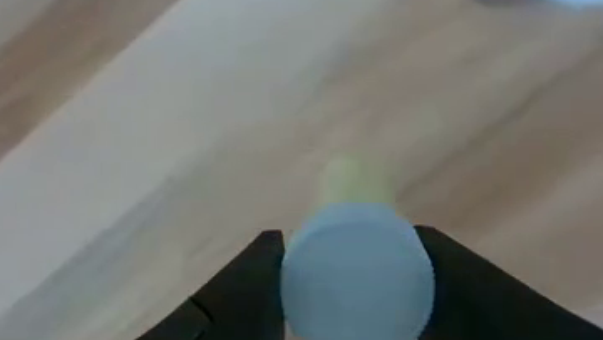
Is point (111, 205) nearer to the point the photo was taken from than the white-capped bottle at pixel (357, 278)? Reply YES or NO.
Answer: NO.
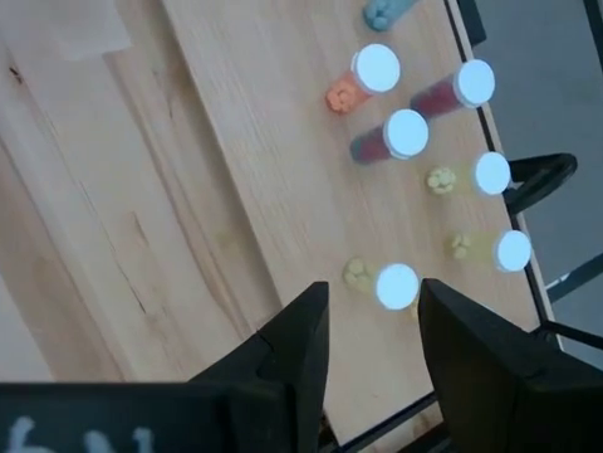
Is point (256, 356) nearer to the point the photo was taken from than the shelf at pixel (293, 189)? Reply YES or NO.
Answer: YES.
